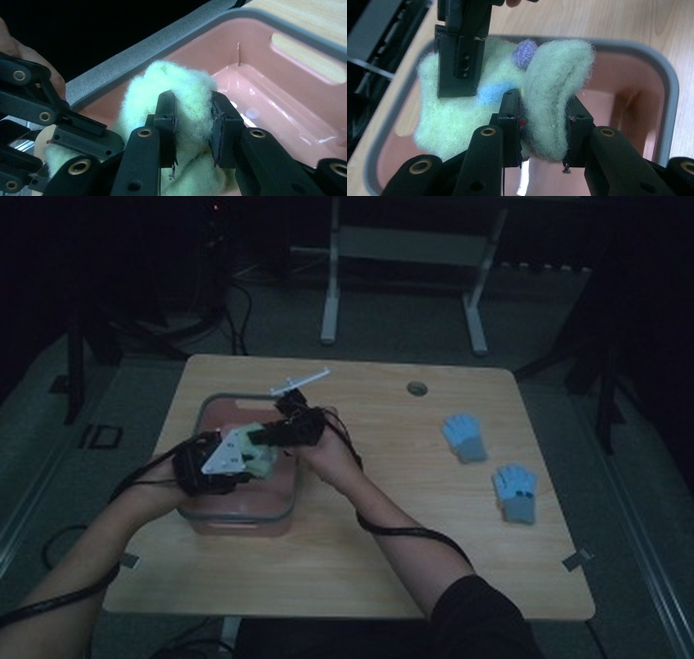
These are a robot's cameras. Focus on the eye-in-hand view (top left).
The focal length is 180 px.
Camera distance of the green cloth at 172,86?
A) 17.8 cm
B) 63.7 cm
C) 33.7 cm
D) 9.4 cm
D

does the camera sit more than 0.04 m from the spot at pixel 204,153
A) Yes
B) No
A

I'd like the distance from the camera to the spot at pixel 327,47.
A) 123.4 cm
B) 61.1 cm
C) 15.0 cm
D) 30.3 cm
C

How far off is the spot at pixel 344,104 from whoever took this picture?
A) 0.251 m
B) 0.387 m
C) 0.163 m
C

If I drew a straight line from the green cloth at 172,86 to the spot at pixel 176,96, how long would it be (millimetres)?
6 mm

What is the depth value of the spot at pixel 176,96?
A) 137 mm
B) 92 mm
B

